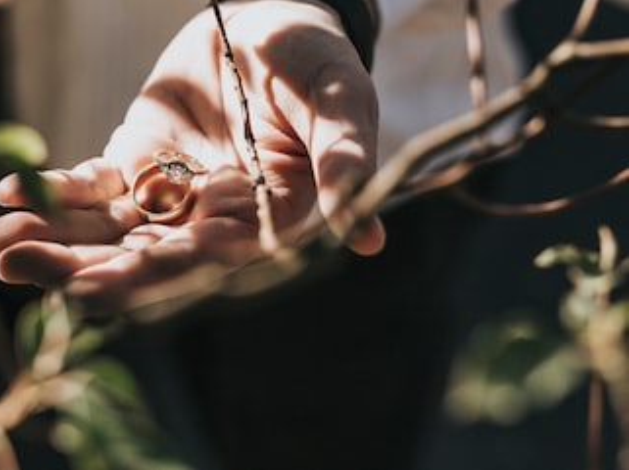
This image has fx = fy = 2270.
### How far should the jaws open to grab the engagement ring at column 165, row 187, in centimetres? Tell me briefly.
Around 2.2cm across.

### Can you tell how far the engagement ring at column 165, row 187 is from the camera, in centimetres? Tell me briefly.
Estimated at 82.9cm.

